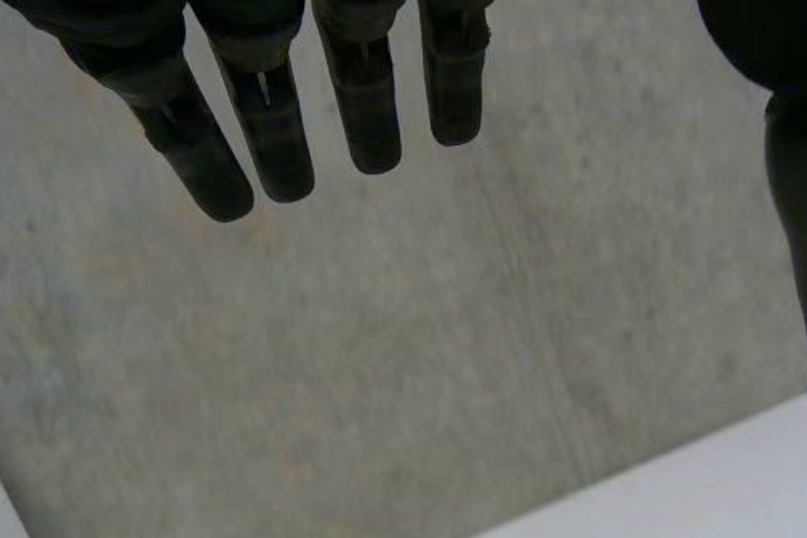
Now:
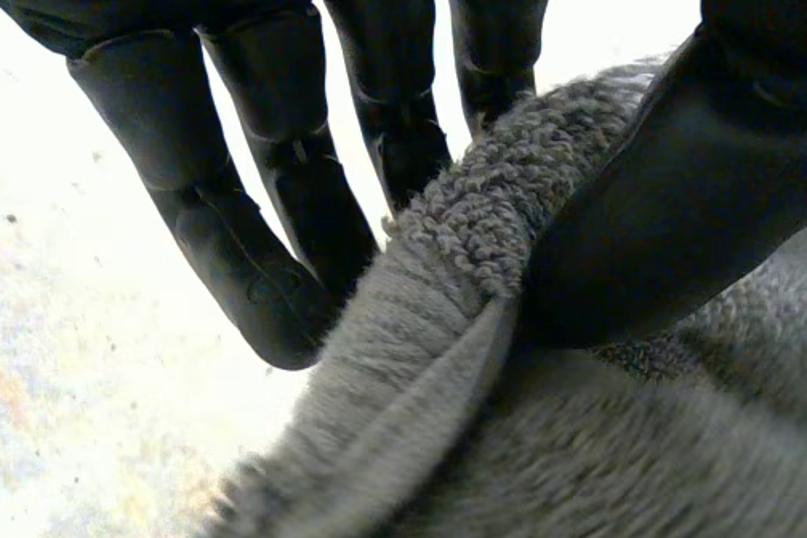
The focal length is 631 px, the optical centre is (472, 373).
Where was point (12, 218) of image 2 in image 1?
out of view
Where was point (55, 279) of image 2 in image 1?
out of view
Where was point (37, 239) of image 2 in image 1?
out of view
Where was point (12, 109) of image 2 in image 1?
out of view
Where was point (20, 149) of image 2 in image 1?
out of view
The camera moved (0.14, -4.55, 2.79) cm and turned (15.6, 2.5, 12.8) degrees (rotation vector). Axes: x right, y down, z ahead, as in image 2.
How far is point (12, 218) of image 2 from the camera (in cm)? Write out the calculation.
In image 1: out of view, so can't triangulate
Depth by eye ~ 61.2 cm
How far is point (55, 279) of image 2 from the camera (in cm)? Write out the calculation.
In image 1: out of view, so can't triangulate
Depth by eye ~ 61.1 cm
